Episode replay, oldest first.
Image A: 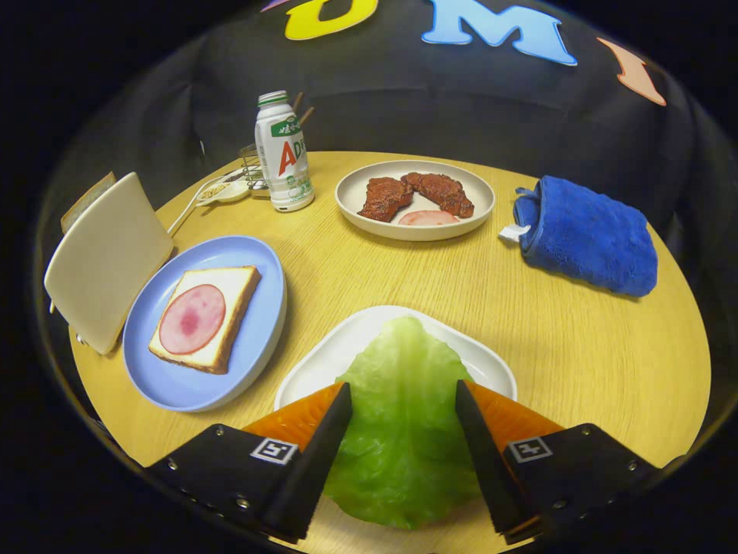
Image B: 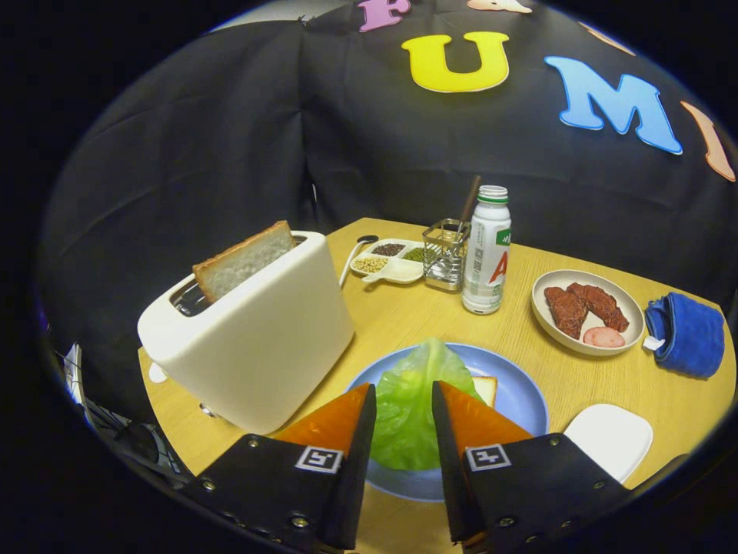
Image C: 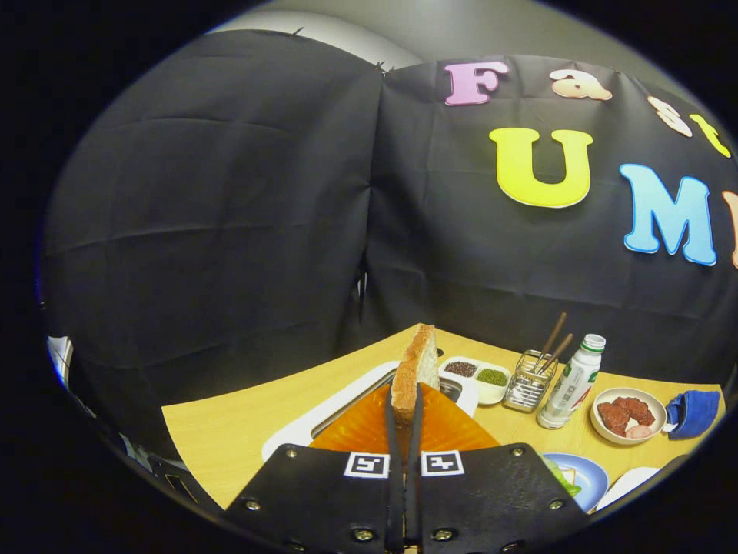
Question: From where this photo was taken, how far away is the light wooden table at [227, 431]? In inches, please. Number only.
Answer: 11.0

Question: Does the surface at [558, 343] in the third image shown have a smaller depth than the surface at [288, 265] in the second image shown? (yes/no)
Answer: No

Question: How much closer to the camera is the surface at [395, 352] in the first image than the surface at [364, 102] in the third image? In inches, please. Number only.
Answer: 29.3

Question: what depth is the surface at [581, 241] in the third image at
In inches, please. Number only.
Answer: 19.2

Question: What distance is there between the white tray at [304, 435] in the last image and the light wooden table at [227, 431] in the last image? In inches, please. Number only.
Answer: 10.5

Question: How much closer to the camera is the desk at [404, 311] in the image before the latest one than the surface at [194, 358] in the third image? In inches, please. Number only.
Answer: 9.8

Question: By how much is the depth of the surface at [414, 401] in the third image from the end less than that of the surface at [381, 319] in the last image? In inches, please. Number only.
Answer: 36.0

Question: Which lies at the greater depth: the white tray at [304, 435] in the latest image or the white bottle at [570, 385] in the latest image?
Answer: white bottle

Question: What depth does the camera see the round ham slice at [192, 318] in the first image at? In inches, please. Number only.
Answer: 6.9

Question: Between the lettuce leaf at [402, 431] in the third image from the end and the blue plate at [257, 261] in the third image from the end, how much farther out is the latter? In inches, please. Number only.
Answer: 4.9

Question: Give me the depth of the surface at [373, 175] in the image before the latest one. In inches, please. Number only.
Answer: 30.6

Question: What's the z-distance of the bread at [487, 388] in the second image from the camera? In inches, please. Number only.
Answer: 8.2

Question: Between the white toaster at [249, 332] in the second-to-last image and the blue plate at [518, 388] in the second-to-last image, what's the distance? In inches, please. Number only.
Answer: 10.3

